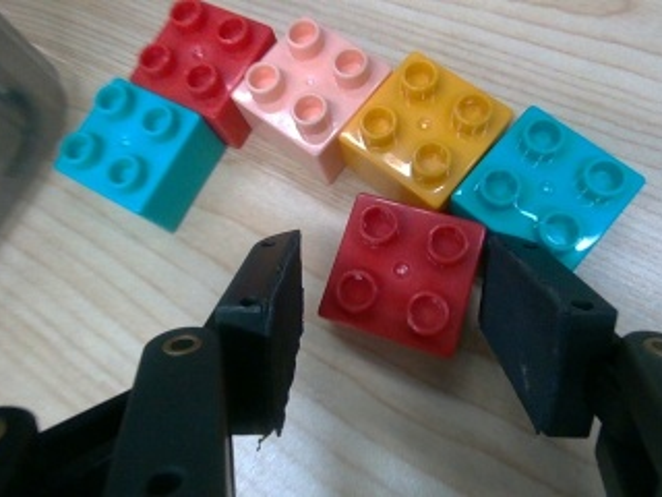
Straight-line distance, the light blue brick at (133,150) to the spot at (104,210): 2.9 centimeters.
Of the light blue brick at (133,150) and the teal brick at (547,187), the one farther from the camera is the light blue brick.
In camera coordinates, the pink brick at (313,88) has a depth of 11.8 centimeters.
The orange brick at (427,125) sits 11.0 centimeters from the camera.
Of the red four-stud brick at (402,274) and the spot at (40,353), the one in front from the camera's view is the red four-stud brick at (402,274).
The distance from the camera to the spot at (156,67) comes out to 12.9 centimeters.
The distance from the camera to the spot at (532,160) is 10.3 centimeters.
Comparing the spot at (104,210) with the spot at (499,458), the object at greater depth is the spot at (104,210).
